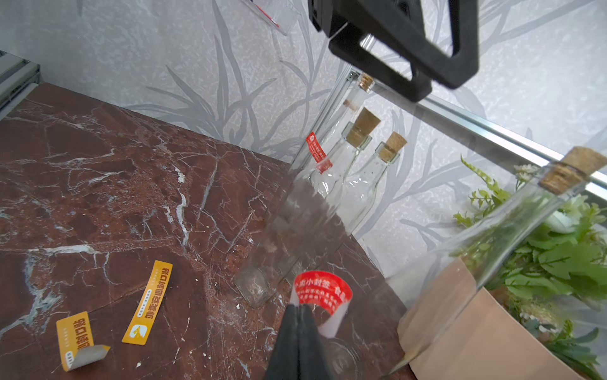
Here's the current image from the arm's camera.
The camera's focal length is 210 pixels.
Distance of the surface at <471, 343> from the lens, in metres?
0.306 metres

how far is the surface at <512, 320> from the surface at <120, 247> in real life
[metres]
0.498 metres

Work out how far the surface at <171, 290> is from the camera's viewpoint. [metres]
0.254 metres

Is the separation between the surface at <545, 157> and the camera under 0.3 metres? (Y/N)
N

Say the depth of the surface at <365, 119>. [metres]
0.214 metres

